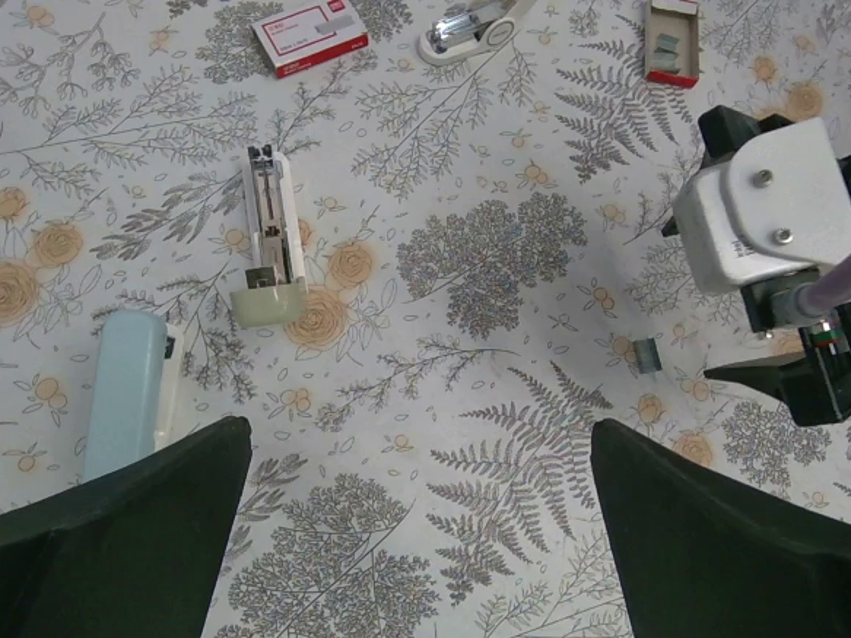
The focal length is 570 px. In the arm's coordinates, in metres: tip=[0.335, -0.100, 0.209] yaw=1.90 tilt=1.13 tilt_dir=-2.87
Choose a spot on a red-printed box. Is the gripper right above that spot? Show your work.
Red-printed box: at (316, 32)
Spot straight below the gripper: (382, 470)
Error right in the image ~ -0.051 m
Error up in the image ~ 0.286 m
Image right, in the arm's axes = (cos(yaw), sin(yaw)) = (cos(1.90), sin(1.90)) = (-0.323, 0.946)
Image up, in the arm's axes = (-sin(yaw), cos(yaw)) = (-0.946, -0.323)
Move = error right * image right + error up * image up = -0.051 * (-0.323, 0.946) + 0.286 * (-0.946, -0.323) = (-0.254, -0.141) m
Goal = tip + move = (0.335, -0.100) + (-0.254, -0.141) = (0.081, -0.241) m
Distance to move = sqrt((-0.254)**2 + (-0.141)**2) = 0.291 m
Lined up (within 0.02 m)? 0.291 >= 0.02, so no
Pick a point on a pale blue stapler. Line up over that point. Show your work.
Pale blue stapler: at (140, 349)
Spot straight below the gripper: (382, 470)
Error right in the image ~ -0.127 m
Error up in the image ~ 0.057 m
Image right, in the arm's axes = (cos(yaw), sin(yaw)) = (cos(1.90), sin(1.90)) = (-0.323, 0.946)
Image up, in the arm's axes = (-sin(yaw), cos(yaw)) = (-0.946, -0.323)
Move = error right * image right + error up * image up = -0.127 * (-0.323, 0.946) + 0.057 * (-0.946, -0.323) = (-0.013, -0.139) m
Goal = tip + move = (0.335, -0.100) + (-0.013, -0.139) = (0.322, -0.239) m
Distance to move = sqrt((-0.013)**2 + (-0.139)**2) = 0.140 m
Already lined up (within 0.02 m)? 0.140 >= 0.02, so no
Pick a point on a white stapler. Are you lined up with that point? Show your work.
White stapler: at (464, 35)
Spot straight below the gripper: (382, 470)
Error right in the image ~ 0.050 m
Error up in the image ~ 0.295 m
Image right, in the arm's axes = (cos(yaw), sin(yaw)) = (cos(1.90), sin(1.90)) = (-0.323, 0.946)
Image up, in the arm's axes = (-sin(yaw), cos(yaw)) = (-0.946, -0.323)
Move = error right * image right + error up * image up = 0.050 * (-0.323, 0.946) + 0.295 * (-0.946, -0.323) = (-0.295, -0.048) m
Goal = tip + move = (0.335, -0.100) + (-0.295, -0.048) = (0.040, -0.148) m
Distance to move = sqrt((-0.295)**2 + (-0.048)**2) = 0.299 m
Lined up (within 0.02 m)? 0.299 >= 0.02, so no
